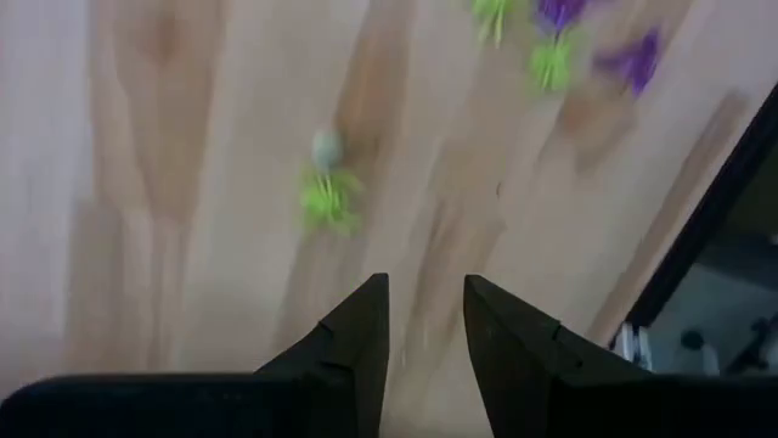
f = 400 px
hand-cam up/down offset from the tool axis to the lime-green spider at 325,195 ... Up by 1.0 cm
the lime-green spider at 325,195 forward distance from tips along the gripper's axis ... 6.2 cm
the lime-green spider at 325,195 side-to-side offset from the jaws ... Left by 3.8 cm
